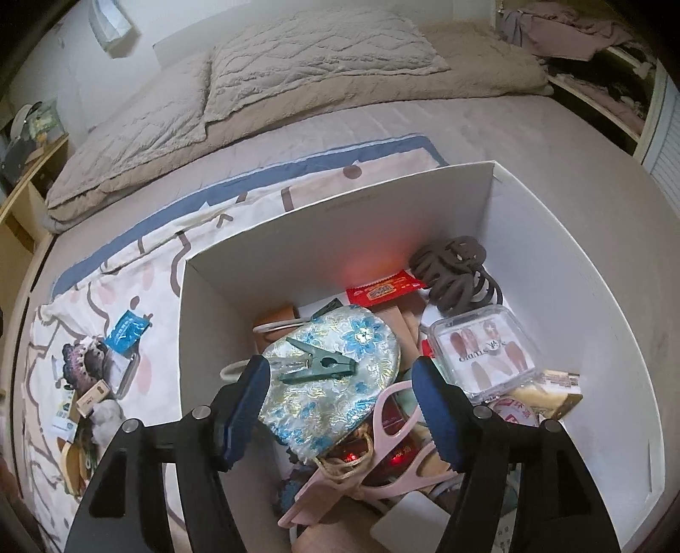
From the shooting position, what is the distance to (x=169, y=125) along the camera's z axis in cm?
46.6

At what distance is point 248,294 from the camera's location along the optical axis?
0.725 feet

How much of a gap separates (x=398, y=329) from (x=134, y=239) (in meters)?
0.479

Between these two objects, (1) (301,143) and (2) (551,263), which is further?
(1) (301,143)

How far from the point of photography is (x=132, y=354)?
9.89 inches

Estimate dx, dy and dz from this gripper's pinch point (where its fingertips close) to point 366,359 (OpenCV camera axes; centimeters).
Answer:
(1.4, 0.4, 3.6)

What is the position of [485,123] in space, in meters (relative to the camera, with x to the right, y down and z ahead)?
(0.322, -0.392, 0.440)

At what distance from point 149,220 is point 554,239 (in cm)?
60.5

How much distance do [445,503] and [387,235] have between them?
20.7 cm

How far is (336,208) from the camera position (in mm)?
179

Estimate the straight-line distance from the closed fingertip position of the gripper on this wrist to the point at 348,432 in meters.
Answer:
0.046

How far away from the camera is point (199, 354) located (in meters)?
0.149

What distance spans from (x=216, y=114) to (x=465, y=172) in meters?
0.631

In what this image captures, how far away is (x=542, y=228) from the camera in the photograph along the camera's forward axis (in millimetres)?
151

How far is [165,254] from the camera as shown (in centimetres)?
31.9

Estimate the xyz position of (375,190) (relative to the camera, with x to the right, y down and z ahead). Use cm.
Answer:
(2.2, -7.5, 17.5)

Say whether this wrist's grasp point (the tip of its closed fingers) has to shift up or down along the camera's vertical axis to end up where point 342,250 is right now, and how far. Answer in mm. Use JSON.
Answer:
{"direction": "up", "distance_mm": 74}

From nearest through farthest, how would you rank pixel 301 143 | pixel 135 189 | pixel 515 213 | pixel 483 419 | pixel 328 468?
pixel 483 419
pixel 328 468
pixel 515 213
pixel 301 143
pixel 135 189

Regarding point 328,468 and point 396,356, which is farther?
point 396,356

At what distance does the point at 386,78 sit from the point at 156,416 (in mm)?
802

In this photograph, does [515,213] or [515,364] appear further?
[515,213]

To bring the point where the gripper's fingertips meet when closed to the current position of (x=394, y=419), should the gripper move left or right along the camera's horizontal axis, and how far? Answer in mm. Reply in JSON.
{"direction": "right", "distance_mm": 29}

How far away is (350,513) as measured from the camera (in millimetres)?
122

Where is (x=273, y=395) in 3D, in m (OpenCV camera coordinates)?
(-0.048, 0.068, 0.168)

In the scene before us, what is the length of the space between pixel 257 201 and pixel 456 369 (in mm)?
306

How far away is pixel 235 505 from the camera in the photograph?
10.8cm

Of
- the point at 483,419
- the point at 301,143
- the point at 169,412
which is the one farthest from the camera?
the point at 301,143
